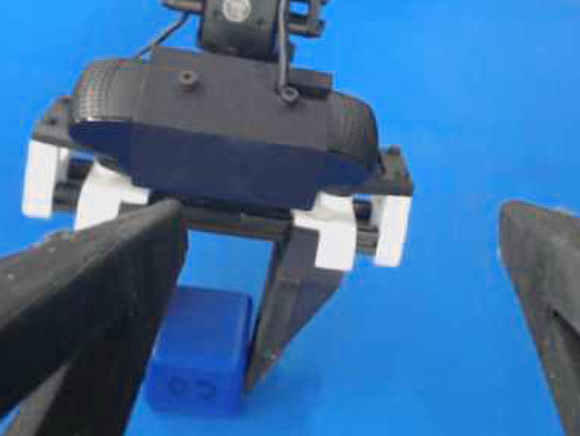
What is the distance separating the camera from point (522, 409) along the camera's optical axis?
0.46 meters

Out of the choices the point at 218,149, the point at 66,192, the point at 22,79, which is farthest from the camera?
the point at 22,79

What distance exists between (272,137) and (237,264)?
0.653 feet

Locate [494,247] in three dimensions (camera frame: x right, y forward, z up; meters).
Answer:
(0.110, 0.531, -0.016)

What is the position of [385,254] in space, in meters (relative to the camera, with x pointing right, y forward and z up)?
(0.035, 0.366, -0.013)

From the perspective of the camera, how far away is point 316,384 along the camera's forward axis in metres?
0.45

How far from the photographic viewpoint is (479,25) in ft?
2.25

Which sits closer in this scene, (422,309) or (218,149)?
(218,149)

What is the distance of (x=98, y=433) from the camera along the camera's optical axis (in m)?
0.13

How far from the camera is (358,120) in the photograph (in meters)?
0.32

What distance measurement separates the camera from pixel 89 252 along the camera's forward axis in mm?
125

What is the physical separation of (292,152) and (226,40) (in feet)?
0.21

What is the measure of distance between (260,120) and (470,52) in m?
0.39

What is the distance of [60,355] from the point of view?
11.5 cm

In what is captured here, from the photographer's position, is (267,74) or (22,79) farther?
(22,79)

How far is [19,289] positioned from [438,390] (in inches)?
14.46

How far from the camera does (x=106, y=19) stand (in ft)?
2.06

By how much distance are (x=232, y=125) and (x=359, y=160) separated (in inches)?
1.66

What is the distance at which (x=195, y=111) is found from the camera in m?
0.31

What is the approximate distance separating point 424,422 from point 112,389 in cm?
33.0

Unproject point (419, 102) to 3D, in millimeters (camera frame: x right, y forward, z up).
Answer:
(81, 616, 72)

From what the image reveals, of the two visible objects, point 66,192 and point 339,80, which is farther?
point 339,80

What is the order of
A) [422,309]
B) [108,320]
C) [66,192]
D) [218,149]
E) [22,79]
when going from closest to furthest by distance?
[108,320], [218,149], [66,192], [422,309], [22,79]
